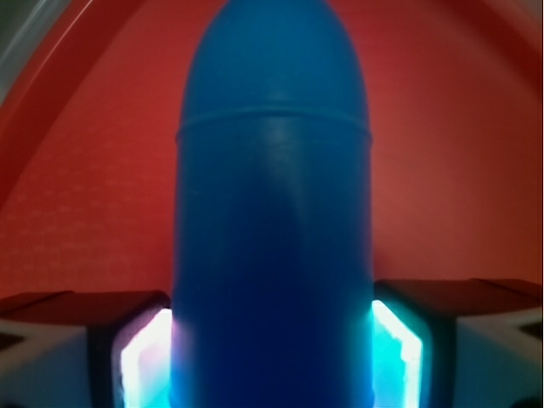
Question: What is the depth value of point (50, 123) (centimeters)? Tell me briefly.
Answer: About 13.7 centimetres from the camera.

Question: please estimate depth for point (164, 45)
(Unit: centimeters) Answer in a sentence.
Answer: It's 13.4 centimetres away.

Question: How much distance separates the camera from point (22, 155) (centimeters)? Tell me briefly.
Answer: Approximately 13.5 centimetres.

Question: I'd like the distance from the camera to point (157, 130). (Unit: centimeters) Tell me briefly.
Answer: Roughly 13.4 centimetres from the viewpoint.

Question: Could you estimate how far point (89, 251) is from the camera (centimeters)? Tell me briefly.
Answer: Roughly 13.7 centimetres from the viewpoint.

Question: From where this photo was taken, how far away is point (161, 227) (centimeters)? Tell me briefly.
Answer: Looks like 13.4 centimetres.

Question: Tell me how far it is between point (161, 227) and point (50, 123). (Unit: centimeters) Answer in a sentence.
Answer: My estimate is 8.0 centimetres.

